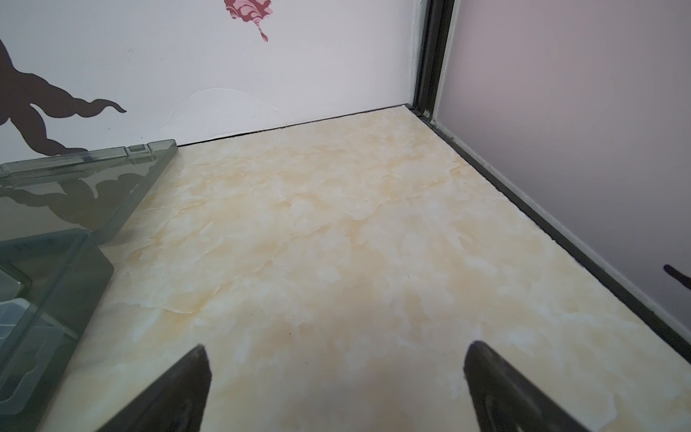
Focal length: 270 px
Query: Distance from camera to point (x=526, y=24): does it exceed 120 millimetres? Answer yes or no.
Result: yes
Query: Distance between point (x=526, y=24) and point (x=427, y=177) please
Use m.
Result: That's roughly 0.192 metres.
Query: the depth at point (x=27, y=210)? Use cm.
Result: Approximately 29.8 centimetres.
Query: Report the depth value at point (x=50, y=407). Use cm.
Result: Estimated at 16.3 centimetres.
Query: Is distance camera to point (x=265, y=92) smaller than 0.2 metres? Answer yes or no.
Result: no
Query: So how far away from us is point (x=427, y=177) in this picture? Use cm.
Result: Somewhere near 31.6 centimetres.
